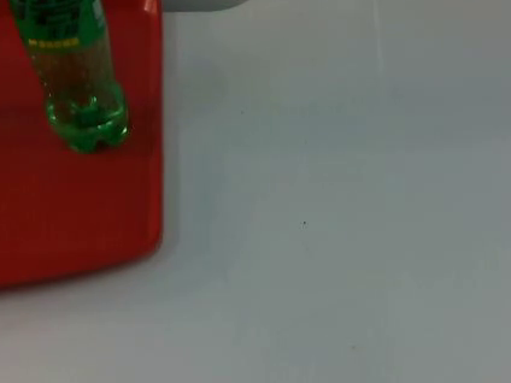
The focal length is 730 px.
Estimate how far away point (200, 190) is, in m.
0.552
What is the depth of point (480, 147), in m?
0.577
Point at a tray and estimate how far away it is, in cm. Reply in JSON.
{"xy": [6, 208], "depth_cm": 53.9}
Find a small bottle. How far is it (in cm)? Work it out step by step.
Position in the image: (54, 0)
Opposite edges: (32, 59), (109, 40)
Span in pixels = sqrt((109 - 32)^2 + (59 - 40)^2) = 79 px
True span: about 5.5 cm
Depth = focal length * true span / span in pixels = 730 * 5.5 / 79 = 50.8 cm
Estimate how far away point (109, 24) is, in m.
0.692
